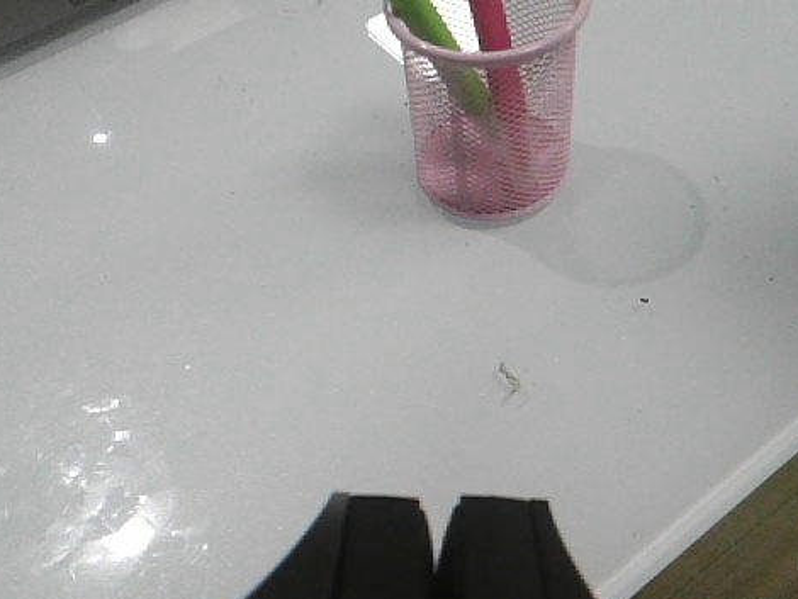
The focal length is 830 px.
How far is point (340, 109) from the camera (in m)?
0.475
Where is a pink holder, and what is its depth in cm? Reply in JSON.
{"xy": [493, 128], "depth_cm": 37.1}
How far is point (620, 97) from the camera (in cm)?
46.0
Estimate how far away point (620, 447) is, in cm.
34.5
